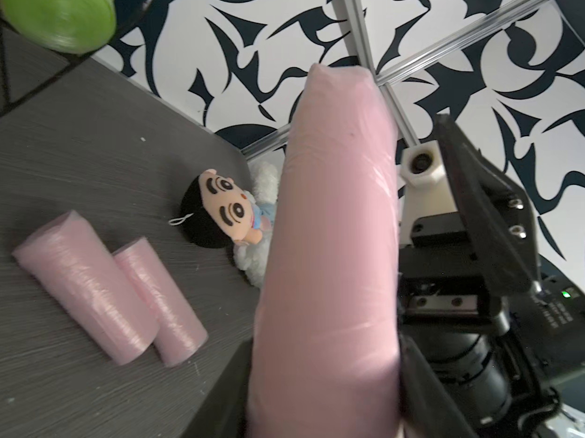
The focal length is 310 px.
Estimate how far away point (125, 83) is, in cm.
52.5
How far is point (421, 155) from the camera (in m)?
0.257
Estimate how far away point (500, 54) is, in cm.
82.3
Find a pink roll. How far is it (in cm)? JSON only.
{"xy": [65, 256], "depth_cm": 27.4}
